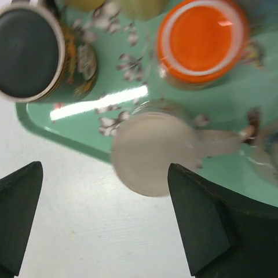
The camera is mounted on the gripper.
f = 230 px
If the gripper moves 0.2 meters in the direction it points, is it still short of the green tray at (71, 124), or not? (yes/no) no
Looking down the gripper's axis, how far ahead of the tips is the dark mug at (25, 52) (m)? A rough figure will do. The dark mug at (25, 52) is 0.14 meters ahead.
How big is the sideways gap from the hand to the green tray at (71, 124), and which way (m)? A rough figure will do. About 0.06 meters left, I think.
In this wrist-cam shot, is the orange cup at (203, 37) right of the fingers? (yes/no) yes
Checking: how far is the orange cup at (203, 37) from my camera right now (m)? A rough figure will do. Somewhere near 0.22 meters.
